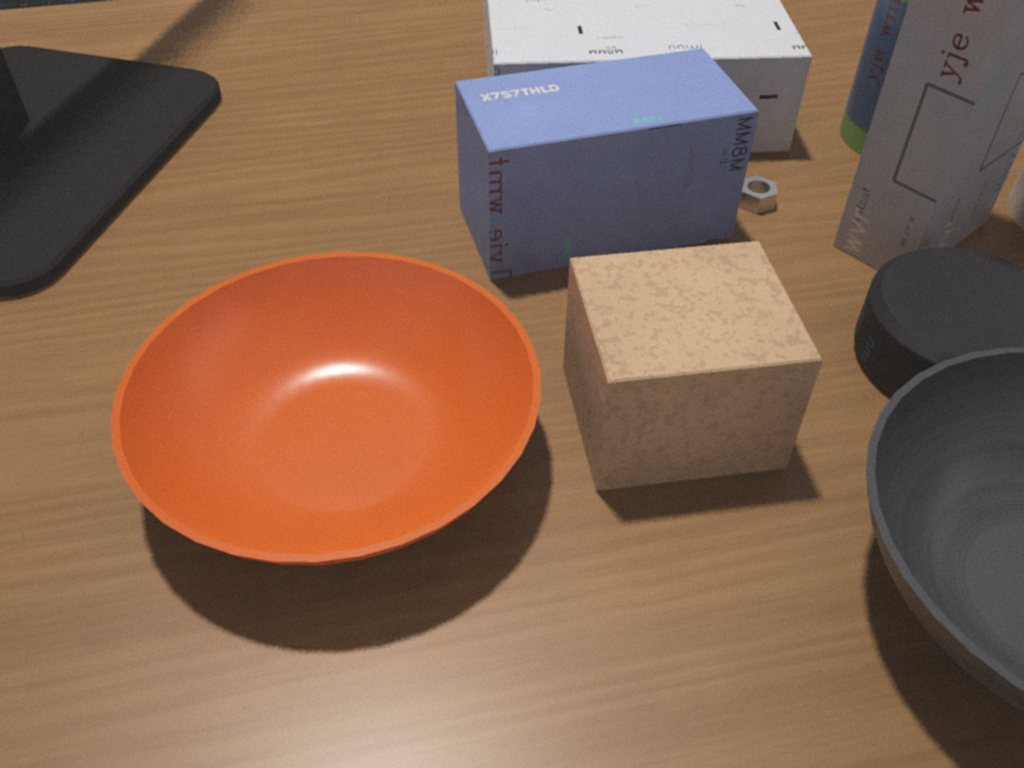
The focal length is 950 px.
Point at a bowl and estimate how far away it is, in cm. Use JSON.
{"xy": [326, 407], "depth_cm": 41.2}
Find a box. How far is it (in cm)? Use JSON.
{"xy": [685, 364], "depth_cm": 34.6}
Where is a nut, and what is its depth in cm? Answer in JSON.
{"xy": [758, 194], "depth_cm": 51.3}
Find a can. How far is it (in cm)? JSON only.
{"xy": [937, 311], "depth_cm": 41.1}
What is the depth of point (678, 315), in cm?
36.4
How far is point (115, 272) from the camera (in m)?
0.48
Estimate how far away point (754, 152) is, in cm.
56.1
